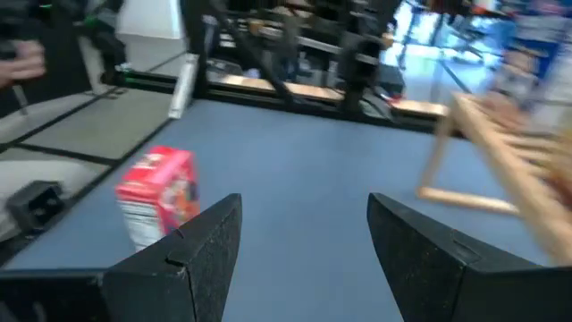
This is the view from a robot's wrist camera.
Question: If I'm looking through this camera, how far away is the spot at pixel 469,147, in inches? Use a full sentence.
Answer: Relative to the camera, the spot at pixel 469,147 sits at a depth of 23.3 inches.

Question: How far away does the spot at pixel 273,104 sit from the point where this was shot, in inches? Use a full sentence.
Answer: From the viewpoint of this photo, the spot at pixel 273,104 is 26.7 inches away.

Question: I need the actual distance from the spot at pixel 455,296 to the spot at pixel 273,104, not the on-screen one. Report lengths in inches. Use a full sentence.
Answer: The segment joining the spot at pixel 455,296 and the spot at pixel 273,104 has a length of 25.2 inches.

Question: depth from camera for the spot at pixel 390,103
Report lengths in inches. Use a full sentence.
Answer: Looking through the camera, the spot at pixel 390,103 is about 26.6 inches away.

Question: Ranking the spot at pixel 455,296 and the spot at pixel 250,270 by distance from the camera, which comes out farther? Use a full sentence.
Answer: Between the spot at pixel 455,296 and the spot at pixel 250,270, the object deeper in the scene is the spot at pixel 250,270.

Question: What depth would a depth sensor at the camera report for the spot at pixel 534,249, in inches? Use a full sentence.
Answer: The spot at pixel 534,249 lies at roughly 15.1 inches from the camera.

